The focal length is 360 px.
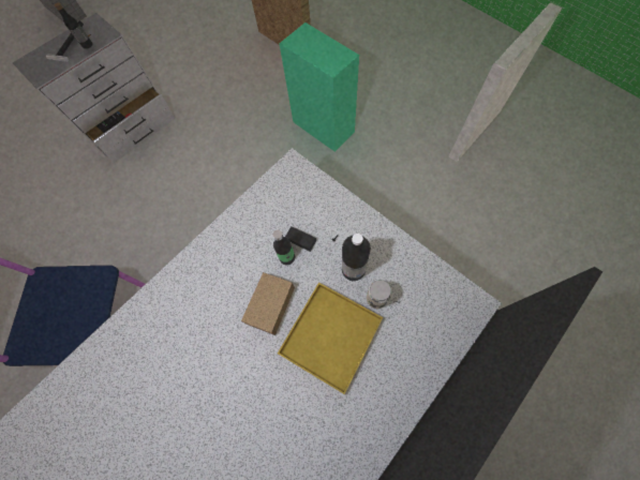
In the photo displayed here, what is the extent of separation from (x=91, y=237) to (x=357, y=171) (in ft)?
5.660

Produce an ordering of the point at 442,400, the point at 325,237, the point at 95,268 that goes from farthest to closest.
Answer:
the point at 95,268
the point at 325,237
the point at 442,400

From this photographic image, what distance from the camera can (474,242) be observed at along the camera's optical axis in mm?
2134

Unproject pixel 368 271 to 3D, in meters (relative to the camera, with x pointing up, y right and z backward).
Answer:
(-0.117, 0.178, -1.316)

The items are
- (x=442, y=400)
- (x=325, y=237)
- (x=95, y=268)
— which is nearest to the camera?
(x=442, y=400)

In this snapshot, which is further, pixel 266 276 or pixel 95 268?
pixel 95 268

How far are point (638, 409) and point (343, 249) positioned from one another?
185.7cm

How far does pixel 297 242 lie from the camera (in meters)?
1.336

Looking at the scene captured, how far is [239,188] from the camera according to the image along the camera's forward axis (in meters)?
2.353

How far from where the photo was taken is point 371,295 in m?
1.155

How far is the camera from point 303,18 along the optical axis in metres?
2.396

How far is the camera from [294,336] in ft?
4.074

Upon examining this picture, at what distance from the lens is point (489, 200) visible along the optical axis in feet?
7.316

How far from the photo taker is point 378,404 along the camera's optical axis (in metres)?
1.154

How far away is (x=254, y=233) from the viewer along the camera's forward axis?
1395 mm

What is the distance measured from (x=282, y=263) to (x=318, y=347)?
1.075ft

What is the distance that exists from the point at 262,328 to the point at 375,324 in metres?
0.387

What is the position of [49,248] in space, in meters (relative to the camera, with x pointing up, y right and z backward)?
(-0.050, -1.665, -2.262)

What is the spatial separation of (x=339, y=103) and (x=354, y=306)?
127.4cm

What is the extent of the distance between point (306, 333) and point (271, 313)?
14.4 cm

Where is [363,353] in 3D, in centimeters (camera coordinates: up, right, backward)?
(-37.2, 14.5, -118.1)

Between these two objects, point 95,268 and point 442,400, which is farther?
point 95,268
